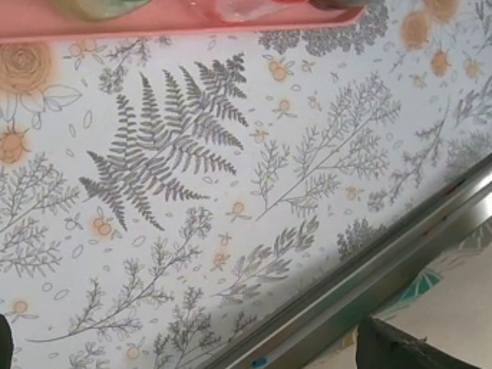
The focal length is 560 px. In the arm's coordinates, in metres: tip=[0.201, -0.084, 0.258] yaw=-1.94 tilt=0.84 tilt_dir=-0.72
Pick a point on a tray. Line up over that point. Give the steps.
Tray: at (12, 23)
Going straight down, the gripper lands at: (53, 251)
Offset right in the image ≈ -0.024 m
Offset up in the image ≈ 0.148 m
Image right, in the arm's axes = (cos(yaw), sin(yaw)) = (cos(-1.94), sin(-1.94)) = (-0.361, -0.933)
Image up, in the arm's axes = (-sin(yaw), cos(yaw)) = (0.933, -0.361)
Move = offset right · image right + offset up · image up = -0.024 · (-0.361, -0.933) + 0.148 · (0.933, -0.361) = (0.147, -0.031) m
Goal = tip + move = (0.201, -0.084) + (0.147, -0.031) = (0.348, -0.115) m
Length of the move = √(0.147² + (-0.031)²) = 0.150 m
Lined up to begin with (within 0.02 m)? 0.150 ≥ 0.02, so no
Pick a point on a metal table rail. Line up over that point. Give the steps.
Metal table rail: at (398, 247)
Going straight down, the gripper lands at: (53, 251)
Offset right in the image ≈ 0.301 m
Offset up in the image ≈ -0.007 m
Image right, in the arm's axes = (cos(yaw), sin(yaw)) = (cos(-1.94), sin(-1.94)) = (-0.361, -0.933)
Image up, in the arm's axes = (-sin(yaw), cos(yaw)) = (0.933, -0.361)
Move = offset right · image right + offset up · image up = 0.301 · (-0.361, -0.933) + (-0.007) · (0.933, -0.361) = (-0.115, -0.278) m
Goal = tip + move = (0.201, -0.084) + (-0.115, -0.278) = (0.086, -0.362) m
Length of the move = √((-0.115)² + (-0.278)²) = 0.301 m
Lined up to begin with (within 0.02 m)? 0.301 ≥ 0.02, so no
